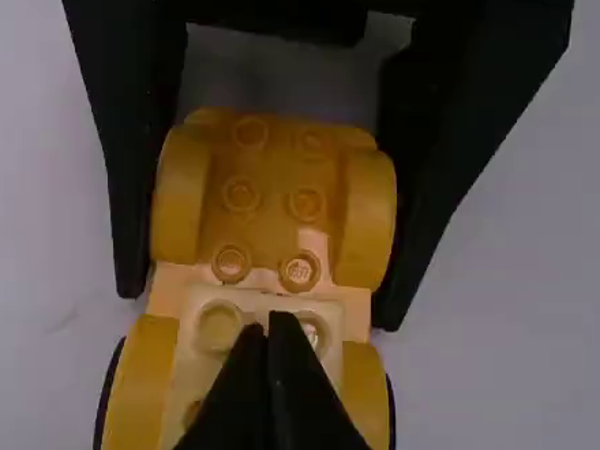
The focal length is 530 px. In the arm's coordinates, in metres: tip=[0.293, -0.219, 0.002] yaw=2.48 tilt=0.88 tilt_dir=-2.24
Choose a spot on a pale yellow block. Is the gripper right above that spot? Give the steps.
Pale yellow block: pixel (220, 327)
Where the gripper would land: (266, 361)
Gap right in the picture ≈ -0.010 m
Gap up in the picture ≈ 0.005 m
Picture right, in the arm's axes = (cos(yaw), sin(yaw)) = (cos(2.48), sin(2.48)) = (-0.789, 0.614)
Picture up, in the arm's axes = (-sin(yaw), cos(yaw)) = (-0.614, -0.789)
Move = gap right × picture right + gap up × picture up = -0.010 × (-0.789, 0.614) + 0.005 × (-0.614, -0.789) = (0.005, -0.010) m
Target = tip + move = (0.293, -0.219) + (0.005, -0.010) = (0.298, -0.229) m
Length of the move = √(0.005² + (-0.010)²) = 0.011 m
Lined up (within 0.02 m)? 0.011 < 0.02, so yes
